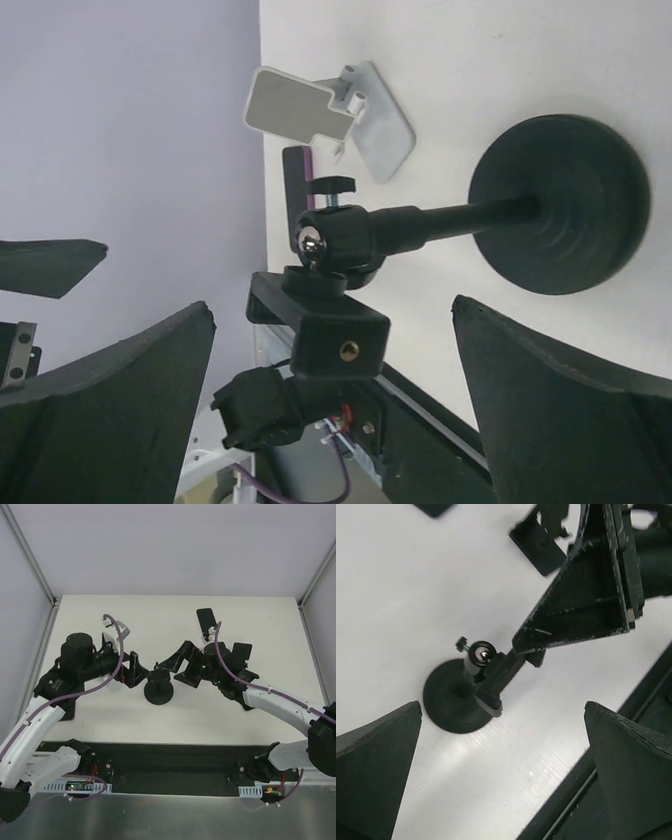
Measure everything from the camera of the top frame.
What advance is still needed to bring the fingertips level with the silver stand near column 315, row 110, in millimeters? 243 millimeters
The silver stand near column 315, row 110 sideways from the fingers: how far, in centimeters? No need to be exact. left 2 centimeters
